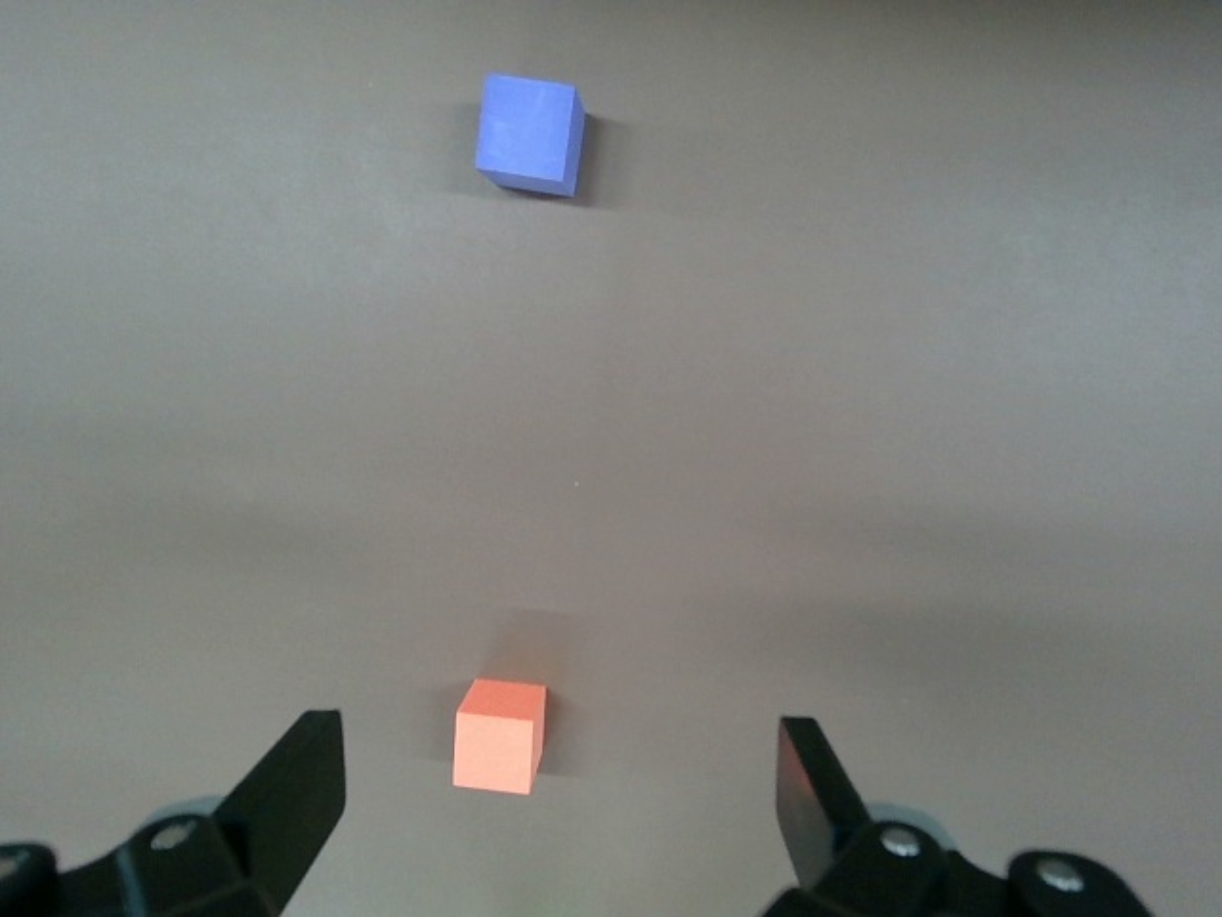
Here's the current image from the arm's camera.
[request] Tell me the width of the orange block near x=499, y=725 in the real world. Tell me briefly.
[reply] roughly 68 millimetres
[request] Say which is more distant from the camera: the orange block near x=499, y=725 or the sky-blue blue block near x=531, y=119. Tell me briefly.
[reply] The orange block lies farther out.
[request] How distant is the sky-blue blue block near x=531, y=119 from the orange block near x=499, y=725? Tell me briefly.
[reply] 435 millimetres
